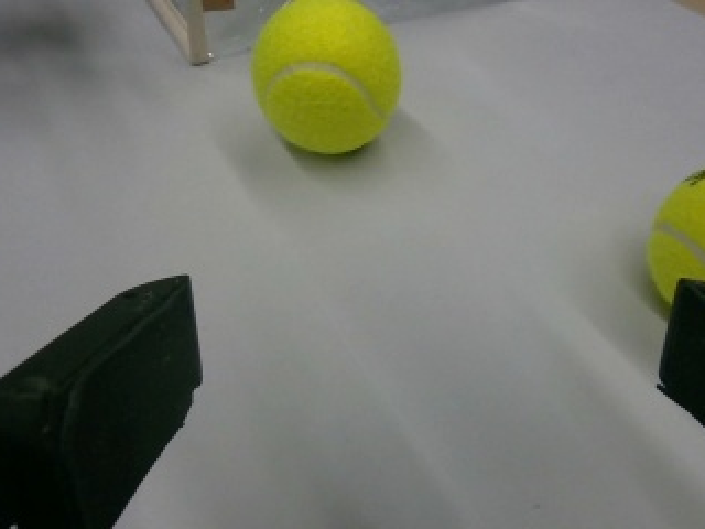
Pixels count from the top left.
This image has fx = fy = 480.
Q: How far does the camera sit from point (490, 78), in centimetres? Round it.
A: 28
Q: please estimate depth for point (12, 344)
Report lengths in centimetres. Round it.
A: 17
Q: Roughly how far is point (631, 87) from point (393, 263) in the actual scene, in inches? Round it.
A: 8
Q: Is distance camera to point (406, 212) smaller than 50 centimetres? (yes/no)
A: yes
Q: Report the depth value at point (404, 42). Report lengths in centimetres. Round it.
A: 31
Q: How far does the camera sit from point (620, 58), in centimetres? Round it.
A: 30
